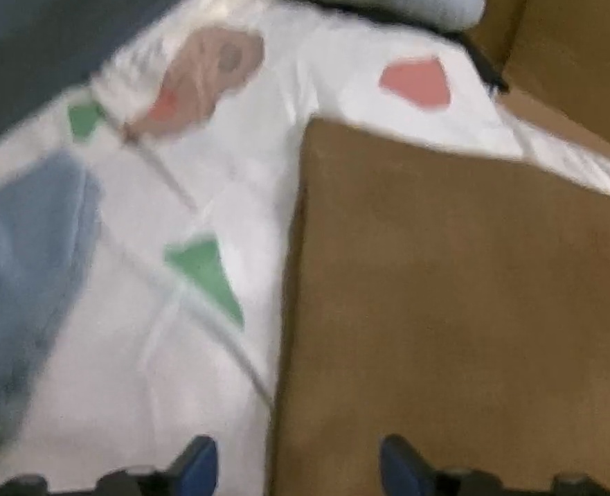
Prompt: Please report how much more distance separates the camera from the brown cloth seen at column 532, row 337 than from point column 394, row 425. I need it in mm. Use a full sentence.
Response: Subtracting the depth of point column 394, row 425 from that of the brown cloth seen at column 532, row 337 gives 52 millimetres.

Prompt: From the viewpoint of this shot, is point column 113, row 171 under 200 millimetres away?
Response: No

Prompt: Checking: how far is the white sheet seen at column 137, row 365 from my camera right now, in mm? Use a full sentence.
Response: Looking through the camera, the white sheet seen at column 137, row 365 is about 229 millimetres away.

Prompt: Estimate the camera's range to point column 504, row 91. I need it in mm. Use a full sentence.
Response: The image puts point column 504, row 91 at a depth of 526 millimetres.

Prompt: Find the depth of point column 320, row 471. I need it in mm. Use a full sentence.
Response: Relative to the camera, point column 320, row 471 sits at a depth of 195 millimetres.

